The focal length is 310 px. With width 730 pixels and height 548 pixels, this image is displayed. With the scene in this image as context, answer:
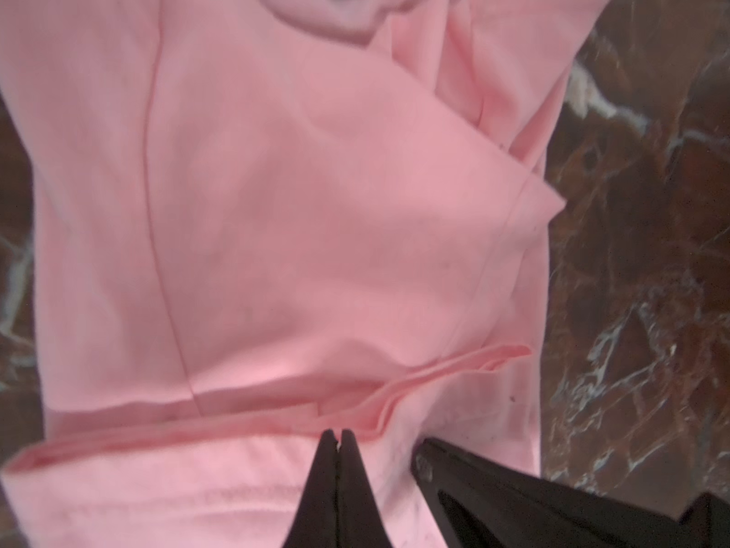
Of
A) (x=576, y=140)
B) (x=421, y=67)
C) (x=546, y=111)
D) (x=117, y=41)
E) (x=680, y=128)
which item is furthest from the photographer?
(x=680, y=128)

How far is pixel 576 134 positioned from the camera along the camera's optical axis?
178 millimetres

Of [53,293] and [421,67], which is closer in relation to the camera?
[53,293]

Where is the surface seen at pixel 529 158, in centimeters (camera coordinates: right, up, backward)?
(7.6, 5.0, -15.1)

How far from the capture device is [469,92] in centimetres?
13.8

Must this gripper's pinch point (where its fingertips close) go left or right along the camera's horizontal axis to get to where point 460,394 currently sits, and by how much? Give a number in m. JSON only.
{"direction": "right", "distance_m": 0.051}

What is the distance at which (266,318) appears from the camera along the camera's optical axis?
4.60 inches

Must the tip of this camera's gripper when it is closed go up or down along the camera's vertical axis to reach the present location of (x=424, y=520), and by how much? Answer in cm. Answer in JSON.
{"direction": "down", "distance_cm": 5.8}

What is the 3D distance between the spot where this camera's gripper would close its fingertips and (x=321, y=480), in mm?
22

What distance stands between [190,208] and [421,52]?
0.107 metres

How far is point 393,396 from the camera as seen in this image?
0.427 ft

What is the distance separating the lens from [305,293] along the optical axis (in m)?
0.121

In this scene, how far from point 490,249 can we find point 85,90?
0.164 metres

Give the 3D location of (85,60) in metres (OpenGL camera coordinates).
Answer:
(-0.091, 0.064, -0.091)

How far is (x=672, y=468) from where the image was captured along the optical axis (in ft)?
0.742

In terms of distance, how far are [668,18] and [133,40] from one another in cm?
27.8

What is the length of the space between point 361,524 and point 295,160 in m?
0.105

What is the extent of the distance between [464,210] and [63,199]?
5.87 inches

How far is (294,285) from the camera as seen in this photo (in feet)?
0.391

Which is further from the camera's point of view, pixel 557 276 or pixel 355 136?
pixel 557 276

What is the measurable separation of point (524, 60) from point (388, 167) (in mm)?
78

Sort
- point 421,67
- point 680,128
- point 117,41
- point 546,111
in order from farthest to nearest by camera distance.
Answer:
point 680,128 → point 546,111 → point 421,67 → point 117,41

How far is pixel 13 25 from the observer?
85 millimetres

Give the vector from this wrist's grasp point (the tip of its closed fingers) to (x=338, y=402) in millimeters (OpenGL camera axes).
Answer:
(-2, 0, -35)

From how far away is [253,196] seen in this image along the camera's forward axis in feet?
0.365

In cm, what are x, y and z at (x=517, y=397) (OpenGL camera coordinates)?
(7.2, -5.6, -15.6)

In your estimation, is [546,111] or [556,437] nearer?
[546,111]
